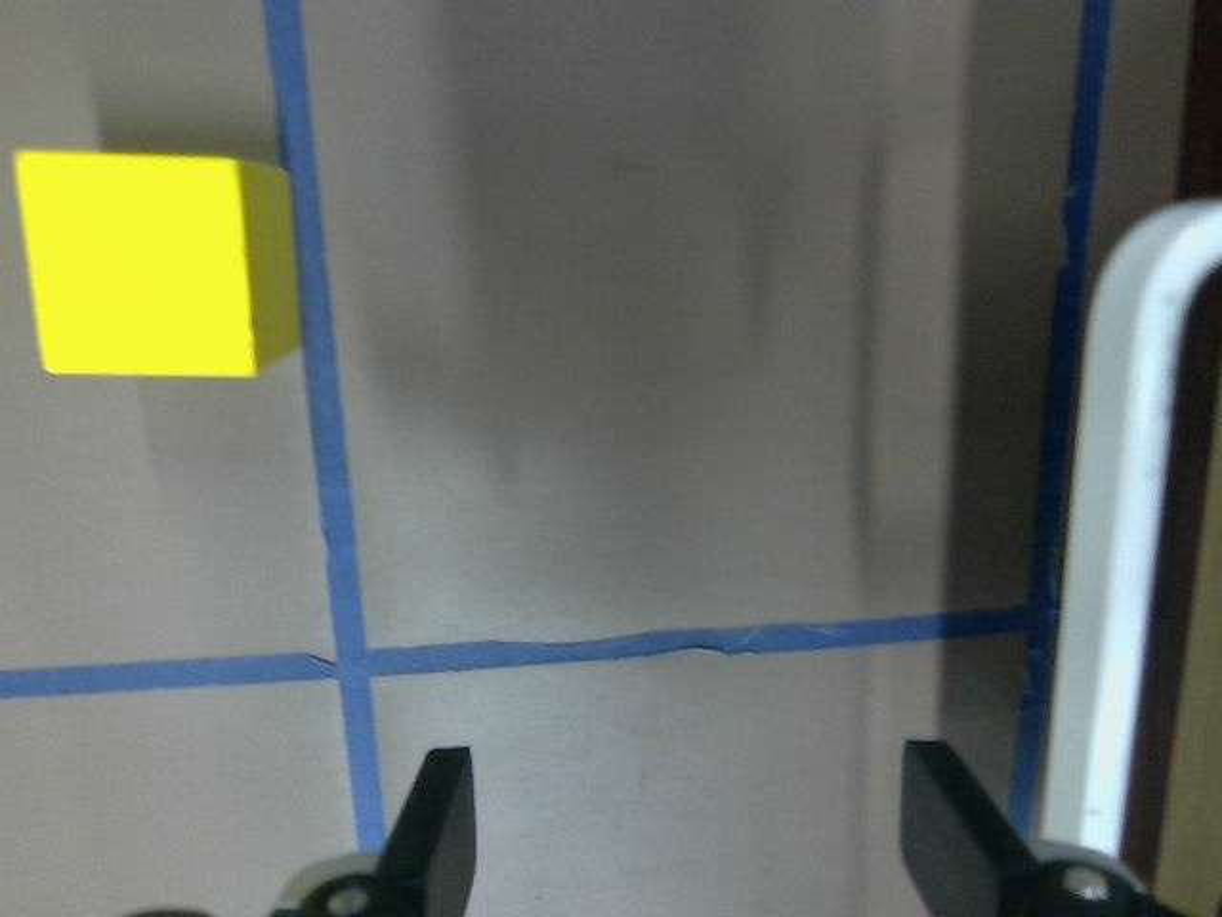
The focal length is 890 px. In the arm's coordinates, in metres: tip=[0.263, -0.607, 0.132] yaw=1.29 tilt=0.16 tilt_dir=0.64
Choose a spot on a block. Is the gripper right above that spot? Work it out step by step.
Block: pixel (159, 256)
Spot straight below the gripper: (604, 550)
Gap right in the picture ≈ -0.110 m
Gap up in the picture ≈ 0.095 m
Picture right, in the arm's axes = (cos(yaw), sin(yaw)) = (cos(1.29), sin(1.29)) = (0.277, 0.961)
Picture up, in the arm's axes = (-sin(yaw), cos(yaw)) = (-0.961, 0.277)
Move = gap right × picture right + gap up × picture up = -0.110 × (0.277, 0.961) + 0.095 × (-0.961, 0.277) = (-0.122, -0.079) m
New position = tip + move = (0.263, -0.607) + (-0.122, -0.079) = (0.141, -0.686) m
Distance to move = √((-0.122)² + (-0.079)²) = 0.145 m
Lined up (within 0.02 m)? 0.145 ≥ 0.02, so no
